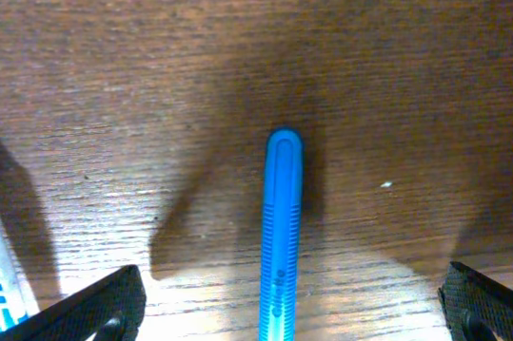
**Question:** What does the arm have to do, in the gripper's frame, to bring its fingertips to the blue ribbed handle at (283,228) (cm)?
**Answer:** left 0.3, up 2.2, back 0.2

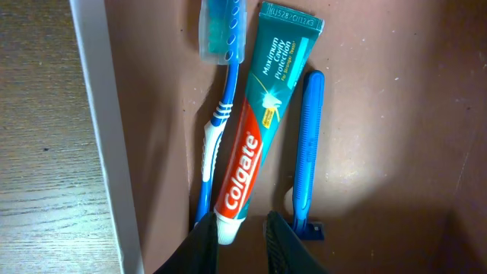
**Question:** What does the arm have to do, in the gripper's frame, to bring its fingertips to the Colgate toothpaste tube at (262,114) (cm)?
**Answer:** right 1.1, up 2.3, forward 6.0

